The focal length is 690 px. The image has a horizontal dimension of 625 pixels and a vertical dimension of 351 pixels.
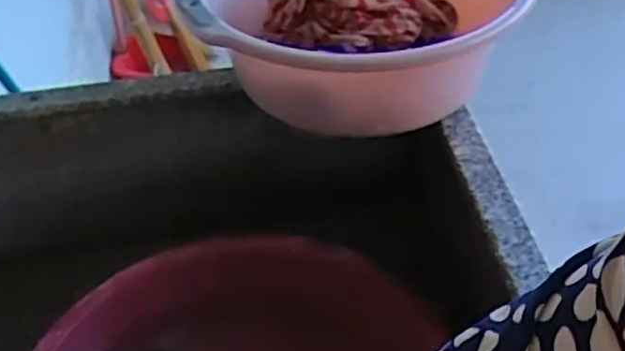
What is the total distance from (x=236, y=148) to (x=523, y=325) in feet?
1.80

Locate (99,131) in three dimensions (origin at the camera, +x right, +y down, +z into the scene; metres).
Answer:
(-0.223, -0.044, 0.751)

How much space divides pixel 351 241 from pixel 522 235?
35.9 centimetres

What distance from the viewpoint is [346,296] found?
0.68 meters

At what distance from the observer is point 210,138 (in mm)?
778

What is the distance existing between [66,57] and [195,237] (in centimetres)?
86.8

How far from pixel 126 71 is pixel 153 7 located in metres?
0.19

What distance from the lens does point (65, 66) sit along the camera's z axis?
1.60 meters

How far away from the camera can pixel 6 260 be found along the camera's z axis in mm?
798

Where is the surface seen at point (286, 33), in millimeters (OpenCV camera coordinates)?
(-23, -130, 657)

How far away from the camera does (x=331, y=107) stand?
0.60m

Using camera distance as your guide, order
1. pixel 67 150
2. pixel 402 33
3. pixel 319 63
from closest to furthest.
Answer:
pixel 319 63
pixel 402 33
pixel 67 150

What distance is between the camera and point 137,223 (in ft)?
2.80

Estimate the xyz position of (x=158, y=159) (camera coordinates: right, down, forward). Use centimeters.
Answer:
(-17.1, -1.6, 79.4)

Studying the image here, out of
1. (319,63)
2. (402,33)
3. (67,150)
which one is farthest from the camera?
(67,150)

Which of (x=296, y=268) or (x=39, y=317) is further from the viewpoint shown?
(x=39, y=317)

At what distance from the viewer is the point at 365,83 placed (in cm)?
56.0

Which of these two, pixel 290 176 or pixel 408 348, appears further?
pixel 290 176

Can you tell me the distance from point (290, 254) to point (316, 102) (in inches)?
6.21

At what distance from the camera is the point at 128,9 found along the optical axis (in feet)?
5.66

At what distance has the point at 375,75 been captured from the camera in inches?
21.61

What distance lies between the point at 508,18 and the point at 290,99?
0.645ft

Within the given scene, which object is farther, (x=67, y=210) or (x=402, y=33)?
(x=67, y=210)
